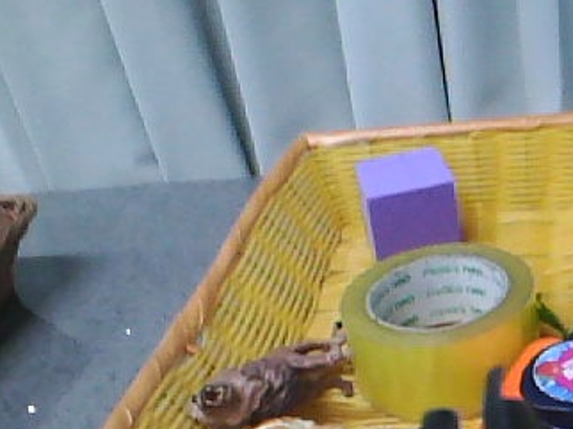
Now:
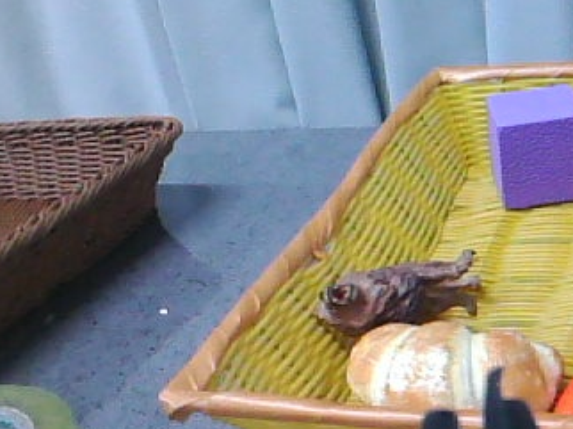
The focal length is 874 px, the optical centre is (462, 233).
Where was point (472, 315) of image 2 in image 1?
[349, 397]
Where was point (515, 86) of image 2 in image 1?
[382, 148]
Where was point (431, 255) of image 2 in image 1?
[308, 328]
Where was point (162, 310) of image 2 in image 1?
[30, 408]
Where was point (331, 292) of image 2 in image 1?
[205, 395]
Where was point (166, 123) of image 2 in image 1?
[18, 203]
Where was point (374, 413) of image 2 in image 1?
out of view
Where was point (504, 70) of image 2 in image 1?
[371, 133]
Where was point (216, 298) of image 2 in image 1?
[86, 388]
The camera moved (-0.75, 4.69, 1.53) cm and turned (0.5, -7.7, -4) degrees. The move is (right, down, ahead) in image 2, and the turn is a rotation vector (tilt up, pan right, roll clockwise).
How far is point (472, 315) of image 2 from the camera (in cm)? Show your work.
In image 1: (349, 397)
Lens distortion: small
With the camera's turn undone = (349, 397) rotated by (-0.5, 7.7, 4) degrees = (456, 399)
Disparity in y = 399 - 315 = 84 px
Pixels from centre = 399 - 233 = 166 px
Depth = (focal length × move down - pixels from centre × move ahead) / disparity = (874 × 4.69 - 166 × 1.53) / 84 = (4099.06 - 253.98) / 84 = 3845.08 / 84 = 45.8 cm
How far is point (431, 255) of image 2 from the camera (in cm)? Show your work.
In image 1: (308, 328)
Lens distortion: small
With the camera's turn undone = (308, 328) rotated by (-0.5, 7.7, 4) degrees = (420, 327)
Disparity in y = 327 - 255 = 72 px
Pixels from centre = 327 - 233 = 94 px
Depth = (focal length × move down - pixels from centre × move ahead) / disparity = (874 × 4.69 - 94 × 1.53) / 72 = (4099.06 - 143.82) / 72 = 3955.24 / 72 = 54.9 cm
